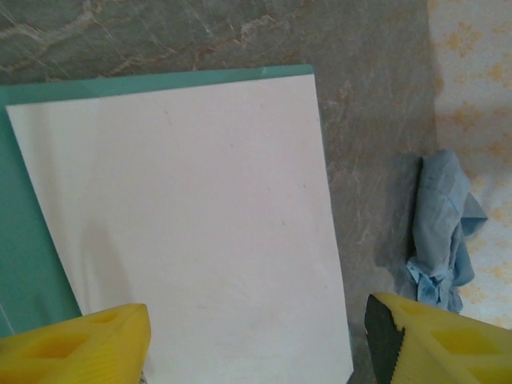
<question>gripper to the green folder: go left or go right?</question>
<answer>It's left for the green folder.</answer>
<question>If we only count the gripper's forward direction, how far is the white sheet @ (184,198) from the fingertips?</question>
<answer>3.0 inches ahead.</answer>
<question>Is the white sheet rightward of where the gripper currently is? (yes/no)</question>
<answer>No.</answer>
